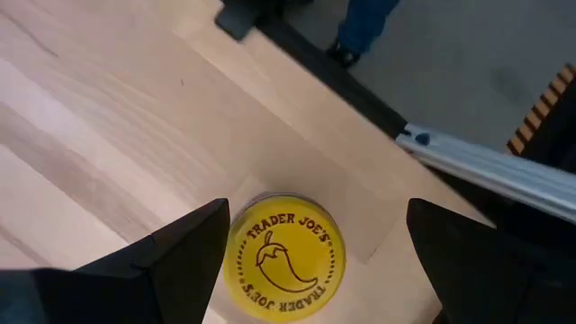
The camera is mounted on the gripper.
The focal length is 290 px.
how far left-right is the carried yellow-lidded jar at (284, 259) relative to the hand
0.012 m left

